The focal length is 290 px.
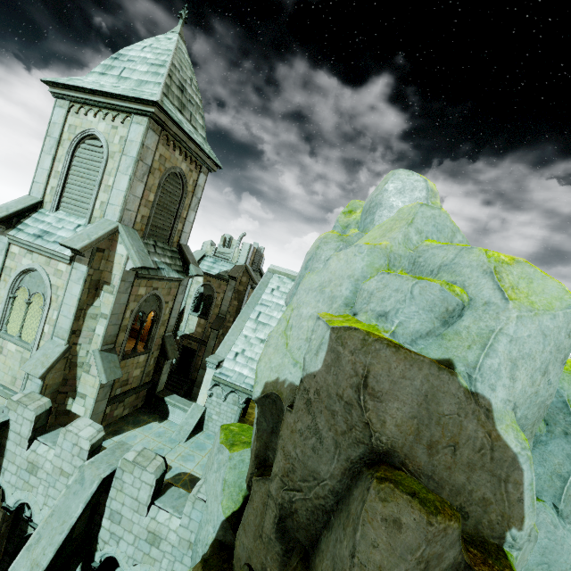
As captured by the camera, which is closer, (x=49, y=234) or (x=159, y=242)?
(x=49, y=234)

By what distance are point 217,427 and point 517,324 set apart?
1452 cm

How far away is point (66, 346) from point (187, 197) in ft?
28.7

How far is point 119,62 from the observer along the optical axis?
507 inches

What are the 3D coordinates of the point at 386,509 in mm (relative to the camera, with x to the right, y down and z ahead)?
(1204, 2668, 3395)

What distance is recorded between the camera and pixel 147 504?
27.8 ft

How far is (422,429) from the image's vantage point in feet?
13.1

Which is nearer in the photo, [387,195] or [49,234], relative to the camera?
[387,195]

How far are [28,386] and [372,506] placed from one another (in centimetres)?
1280

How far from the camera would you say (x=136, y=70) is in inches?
495

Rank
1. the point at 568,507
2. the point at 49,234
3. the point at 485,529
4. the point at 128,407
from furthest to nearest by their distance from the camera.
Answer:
the point at 128,407, the point at 49,234, the point at 568,507, the point at 485,529

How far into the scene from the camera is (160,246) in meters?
14.0

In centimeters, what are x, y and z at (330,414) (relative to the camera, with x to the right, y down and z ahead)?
(71, 204, 452)

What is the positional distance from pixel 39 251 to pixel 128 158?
16.6 ft

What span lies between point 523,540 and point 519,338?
270 cm

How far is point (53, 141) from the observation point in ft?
40.5

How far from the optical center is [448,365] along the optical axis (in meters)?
4.33

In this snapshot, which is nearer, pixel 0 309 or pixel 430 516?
pixel 430 516

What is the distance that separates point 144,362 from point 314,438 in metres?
12.6

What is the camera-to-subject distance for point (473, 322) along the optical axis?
444 centimetres

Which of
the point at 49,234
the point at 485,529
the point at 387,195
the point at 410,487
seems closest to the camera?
the point at 410,487

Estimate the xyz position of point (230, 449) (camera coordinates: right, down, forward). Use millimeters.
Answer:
(-1532, 4572, 7973)

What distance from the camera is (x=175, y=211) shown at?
14.6 m
